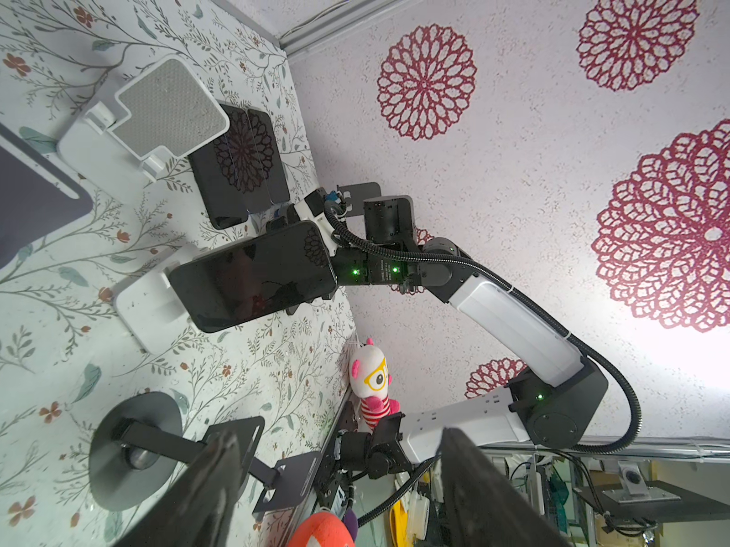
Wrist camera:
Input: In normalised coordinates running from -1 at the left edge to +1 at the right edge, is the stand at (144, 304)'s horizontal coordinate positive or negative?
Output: negative
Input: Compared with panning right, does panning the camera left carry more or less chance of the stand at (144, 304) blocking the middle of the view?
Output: more
